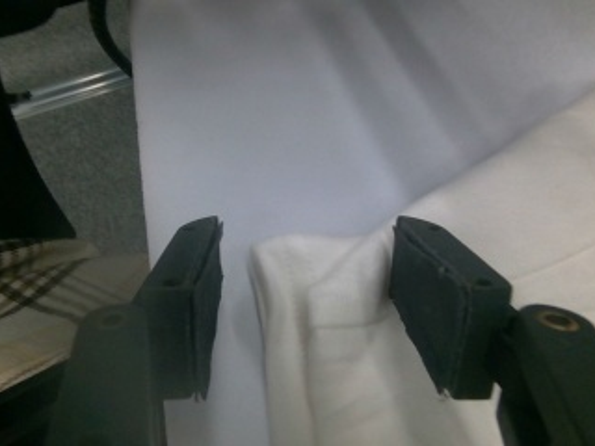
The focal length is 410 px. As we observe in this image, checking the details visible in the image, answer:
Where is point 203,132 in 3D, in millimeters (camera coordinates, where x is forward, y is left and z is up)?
(148, 35, 34)

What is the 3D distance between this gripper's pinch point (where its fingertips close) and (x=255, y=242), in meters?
0.02

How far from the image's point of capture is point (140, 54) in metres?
0.17

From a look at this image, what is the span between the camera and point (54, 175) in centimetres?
100.0

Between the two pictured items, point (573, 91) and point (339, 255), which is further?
point (573, 91)

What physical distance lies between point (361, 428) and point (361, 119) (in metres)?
0.10

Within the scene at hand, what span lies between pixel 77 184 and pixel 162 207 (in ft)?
3.26

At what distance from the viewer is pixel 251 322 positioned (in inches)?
4.55

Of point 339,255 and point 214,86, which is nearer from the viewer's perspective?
point 339,255

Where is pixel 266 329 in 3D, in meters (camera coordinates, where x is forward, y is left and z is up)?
(0.111, 0.009, -0.030)

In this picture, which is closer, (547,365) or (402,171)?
(547,365)

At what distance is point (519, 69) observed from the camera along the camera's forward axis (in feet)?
0.49

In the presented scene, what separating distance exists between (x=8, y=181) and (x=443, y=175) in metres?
0.27

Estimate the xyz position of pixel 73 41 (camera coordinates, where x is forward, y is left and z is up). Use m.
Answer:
(1.222, 0.708, 0.573)

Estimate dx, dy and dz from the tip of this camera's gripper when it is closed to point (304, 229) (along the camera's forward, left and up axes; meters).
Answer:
(0.014, -0.001, 0.004)

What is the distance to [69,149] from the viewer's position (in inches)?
40.62

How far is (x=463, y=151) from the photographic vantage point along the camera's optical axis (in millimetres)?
136

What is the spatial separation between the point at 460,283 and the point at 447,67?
111mm

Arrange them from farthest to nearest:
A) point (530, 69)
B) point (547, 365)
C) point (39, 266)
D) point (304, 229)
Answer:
point (39, 266), point (530, 69), point (304, 229), point (547, 365)

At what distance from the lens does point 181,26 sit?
0.18 m

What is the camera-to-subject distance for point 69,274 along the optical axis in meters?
0.30

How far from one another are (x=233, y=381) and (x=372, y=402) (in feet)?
0.12

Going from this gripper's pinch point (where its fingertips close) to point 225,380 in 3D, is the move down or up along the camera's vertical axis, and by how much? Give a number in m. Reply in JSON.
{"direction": "down", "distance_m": 0.037}

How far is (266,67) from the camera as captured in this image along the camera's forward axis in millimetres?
161

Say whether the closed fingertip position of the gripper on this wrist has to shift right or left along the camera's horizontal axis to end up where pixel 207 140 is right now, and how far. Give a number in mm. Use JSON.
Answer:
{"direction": "left", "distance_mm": 35}

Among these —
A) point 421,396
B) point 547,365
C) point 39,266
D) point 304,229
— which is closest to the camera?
point 547,365

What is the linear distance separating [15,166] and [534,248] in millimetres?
290
